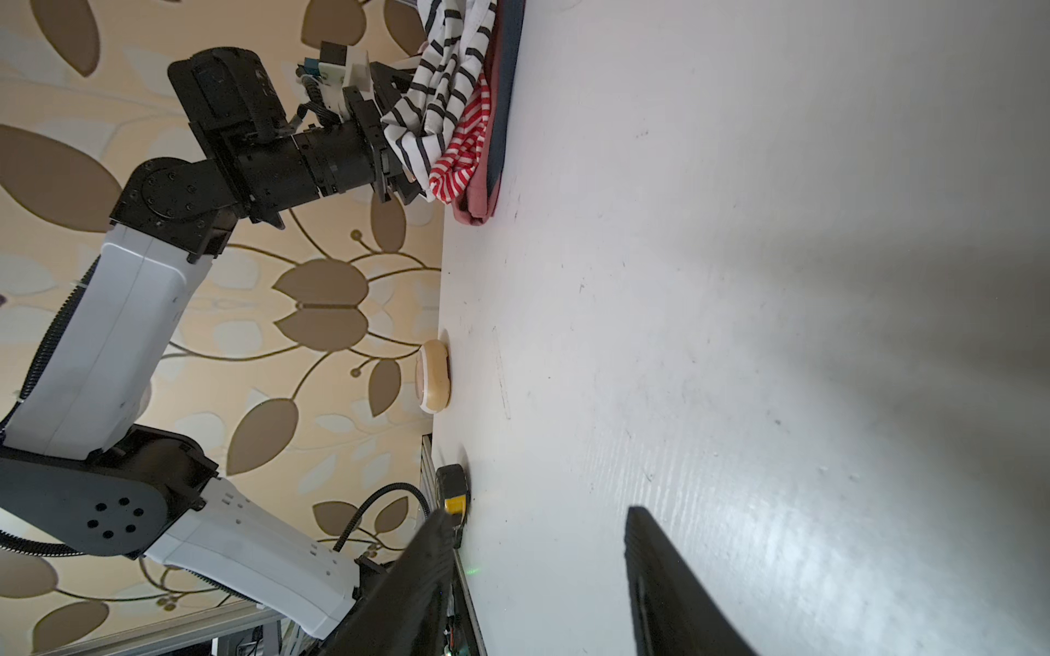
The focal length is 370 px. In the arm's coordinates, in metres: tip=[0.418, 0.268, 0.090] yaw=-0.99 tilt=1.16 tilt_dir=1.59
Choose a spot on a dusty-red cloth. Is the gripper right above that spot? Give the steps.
Dusty-red cloth: at (476, 206)
Going straight down, the gripper lands at: (732, 481)
Error right in the image ~ -0.251 m
Error up in the image ~ 0.167 m
Image right, in the arm's axes = (cos(yaw), sin(yaw)) = (cos(-0.99), sin(-0.99)) = (0.549, -0.836)
Image up, in the arm's axes = (-sin(yaw), cos(yaw)) = (0.836, 0.549)
Move = error right * image right + error up * image up = -0.251 * (0.549, -0.836) + 0.167 * (0.836, 0.549) = (0.002, 0.302) m
New position = tip + move = (0.418, 0.268) + (0.002, 0.302) = (0.420, 0.570) m
Length of the move = sqrt(0.002**2 + 0.302**2) = 0.302 m
Lined up (within 0.02 m)? 0.302 >= 0.02, so no
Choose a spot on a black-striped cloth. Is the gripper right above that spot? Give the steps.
Black-striped cloth: at (421, 121)
Going straight down, the gripper lands at: (732, 481)
Error right in the image ~ -0.262 m
Error up in the image ~ 0.238 m
Image right, in the arm's axes = (cos(yaw), sin(yaw)) = (cos(-0.99), sin(-0.99)) = (0.549, -0.836)
Image up, in the arm's axes = (-sin(yaw), cos(yaw)) = (0.836, 0.549)
Move = error right * image right + error up * image up = -0.262 * (0.549, -0.836) + 0.238 * (0.836, 0.549) = (0.055, 0.350) m
New position = tip + move = (0.418, 0.268) + (0.055, 0.350) = (0.473, 0.618) m
Length of the move = sqrt(0.055**2 + 0.350**2) = 0.354 m
Lined up (within 0.02 m)? 0.354 >= 0.02, so no
